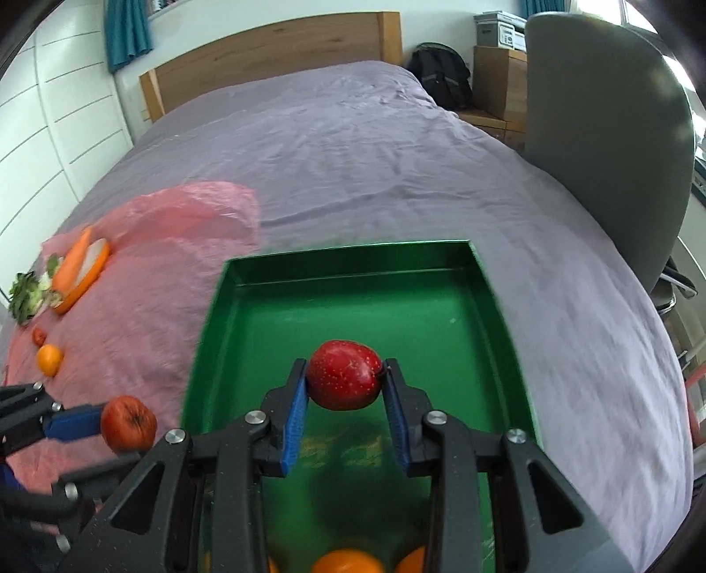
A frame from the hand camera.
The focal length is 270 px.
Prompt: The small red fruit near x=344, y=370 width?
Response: 3.1 cm

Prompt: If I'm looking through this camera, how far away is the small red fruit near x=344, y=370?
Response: 10.3 cm

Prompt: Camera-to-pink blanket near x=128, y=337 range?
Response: 20.2 cm

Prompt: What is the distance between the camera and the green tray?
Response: 21.6 cm

